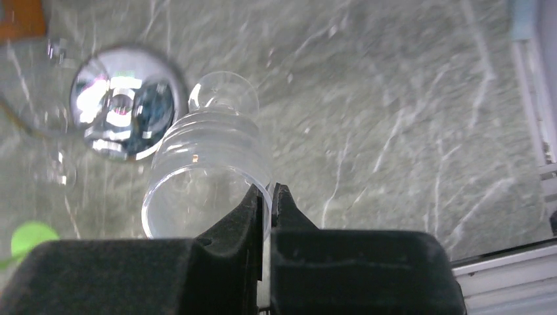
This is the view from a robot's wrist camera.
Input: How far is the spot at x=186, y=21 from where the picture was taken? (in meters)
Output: approx. 0.35m
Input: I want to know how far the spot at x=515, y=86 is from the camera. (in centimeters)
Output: approx. 34cm
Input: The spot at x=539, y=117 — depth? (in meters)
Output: approx. 0.34m
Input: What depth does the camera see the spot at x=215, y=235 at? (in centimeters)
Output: approx. 8cm
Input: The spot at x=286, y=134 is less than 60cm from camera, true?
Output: yes
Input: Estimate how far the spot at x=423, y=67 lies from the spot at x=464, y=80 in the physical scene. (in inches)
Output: approx. 2in
